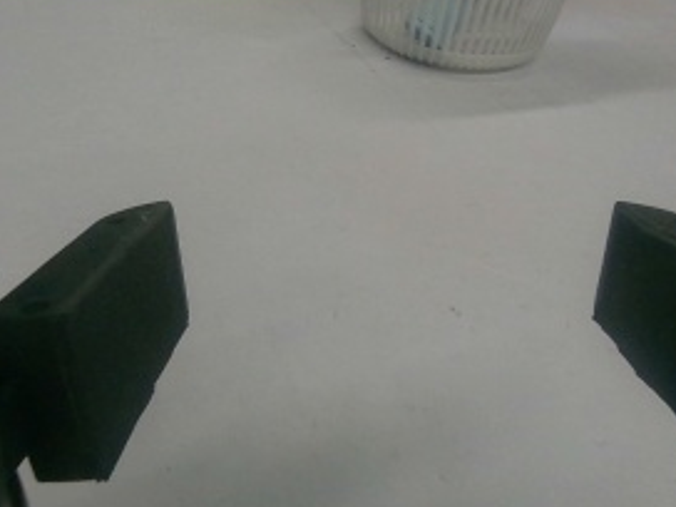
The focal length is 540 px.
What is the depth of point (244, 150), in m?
0.240
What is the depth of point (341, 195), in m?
0.228
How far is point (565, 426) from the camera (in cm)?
16.7
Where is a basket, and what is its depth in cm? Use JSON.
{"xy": [461, 16], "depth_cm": 30.4}
